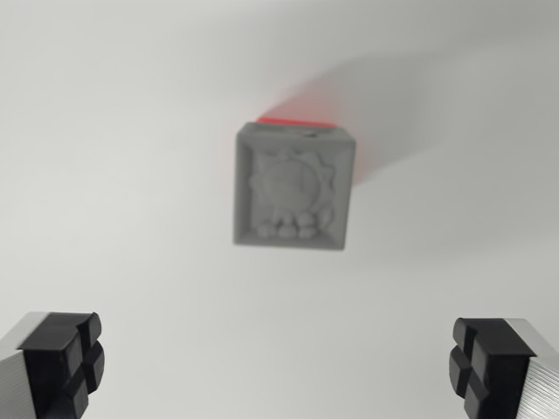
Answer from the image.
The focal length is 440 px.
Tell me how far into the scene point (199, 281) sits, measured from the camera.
33.6 centimeters from the camera.
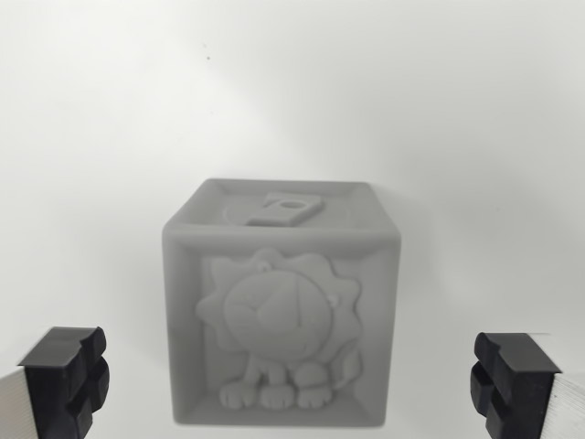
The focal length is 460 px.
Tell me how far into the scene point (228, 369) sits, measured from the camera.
11.5 centimeters from the camera.
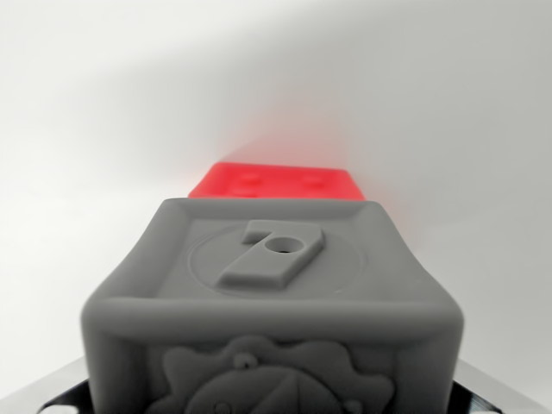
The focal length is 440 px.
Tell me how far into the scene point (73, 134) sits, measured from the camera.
17.1 centimeters from the camera.
